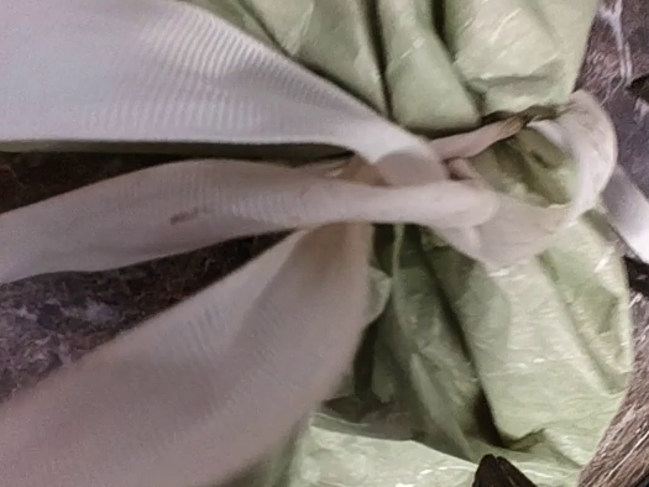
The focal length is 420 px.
distance camera to point (17, 388): 93 millimetres
d(point (456, 256), the ribbon knot near (474, 193)): 16 millimetres
measured distance point (566, 325) to point (36, 307): 131 millimetres
